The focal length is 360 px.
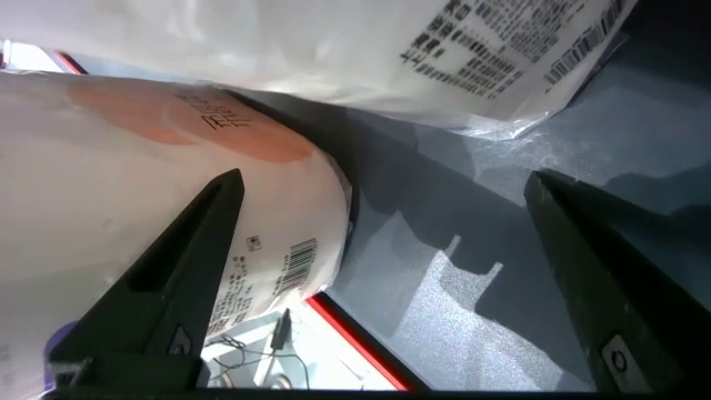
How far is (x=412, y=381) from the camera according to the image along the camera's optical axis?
0.164 metres

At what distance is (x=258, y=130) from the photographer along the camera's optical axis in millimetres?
153

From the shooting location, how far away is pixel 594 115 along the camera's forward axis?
0.339 ft

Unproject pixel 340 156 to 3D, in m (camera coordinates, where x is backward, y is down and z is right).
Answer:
(-0.167, -0.020, -0.006)

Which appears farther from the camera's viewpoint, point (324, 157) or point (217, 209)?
point (324, 157)

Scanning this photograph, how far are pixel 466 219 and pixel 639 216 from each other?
50mm

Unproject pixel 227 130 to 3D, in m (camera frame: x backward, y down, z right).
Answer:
(-0.141, -0.027, -0.049)

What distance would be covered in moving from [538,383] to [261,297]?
4.08 inches

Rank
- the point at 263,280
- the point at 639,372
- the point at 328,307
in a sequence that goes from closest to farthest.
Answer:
the point at 639,372 < the point at 263,280 < the point at 328,307

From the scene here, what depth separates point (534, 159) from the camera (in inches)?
4.51

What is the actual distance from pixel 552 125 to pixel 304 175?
0.294 feet

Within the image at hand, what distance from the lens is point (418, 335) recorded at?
0.155m

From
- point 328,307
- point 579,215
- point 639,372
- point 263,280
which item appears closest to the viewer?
point 639,372

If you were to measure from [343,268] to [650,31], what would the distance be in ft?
0.457

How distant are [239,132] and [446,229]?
3.50 inches

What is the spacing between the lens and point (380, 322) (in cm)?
16.7

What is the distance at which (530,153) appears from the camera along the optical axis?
0.115 metres

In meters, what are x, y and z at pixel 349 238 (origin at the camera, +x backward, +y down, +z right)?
(-0.171, 0.018, -0.002)

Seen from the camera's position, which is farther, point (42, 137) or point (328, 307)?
point (328, 307)

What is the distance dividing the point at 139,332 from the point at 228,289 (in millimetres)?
53

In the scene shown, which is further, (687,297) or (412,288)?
(412,288)

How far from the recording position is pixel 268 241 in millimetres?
131

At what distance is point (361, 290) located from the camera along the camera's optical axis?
0.171m
